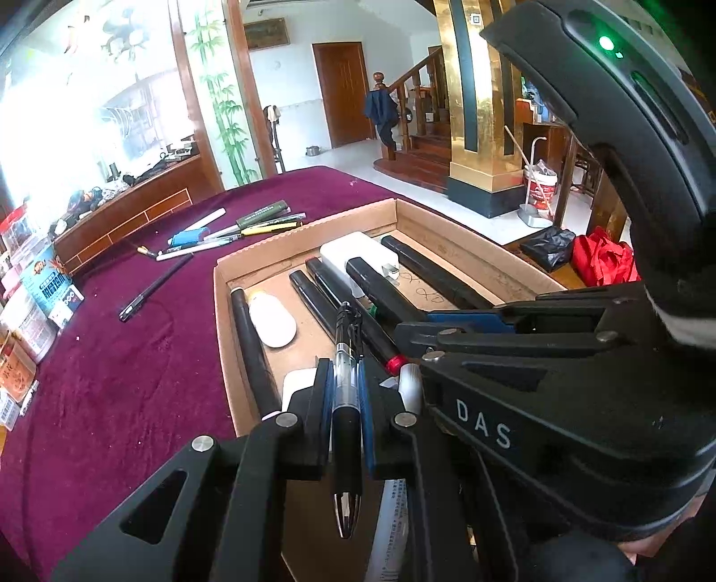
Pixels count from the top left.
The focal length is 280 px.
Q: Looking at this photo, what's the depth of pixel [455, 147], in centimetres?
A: 181.3 centimetres
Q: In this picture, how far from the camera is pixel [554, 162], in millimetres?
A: 1750 millimetres
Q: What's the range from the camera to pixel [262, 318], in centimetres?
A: 18.6 centimetres
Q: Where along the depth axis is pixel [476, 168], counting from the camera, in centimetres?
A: 173.2 centimetres
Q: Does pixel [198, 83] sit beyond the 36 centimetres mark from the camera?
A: Yes
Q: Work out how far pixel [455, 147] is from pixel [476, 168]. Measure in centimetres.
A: 24.8 centimetres
